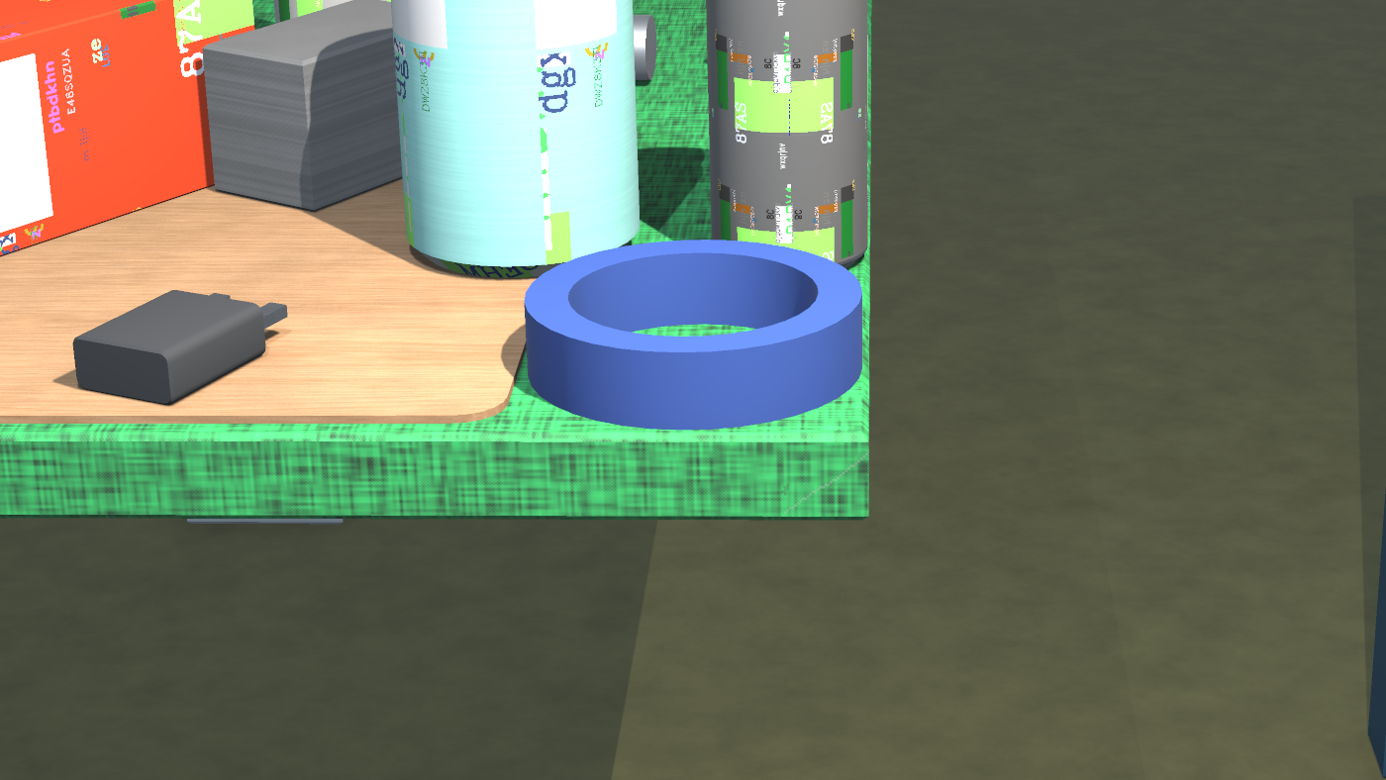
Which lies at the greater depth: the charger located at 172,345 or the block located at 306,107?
block

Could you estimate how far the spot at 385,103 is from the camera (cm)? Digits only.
101.4

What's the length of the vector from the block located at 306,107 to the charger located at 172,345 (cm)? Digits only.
18.3

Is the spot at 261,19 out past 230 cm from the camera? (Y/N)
N

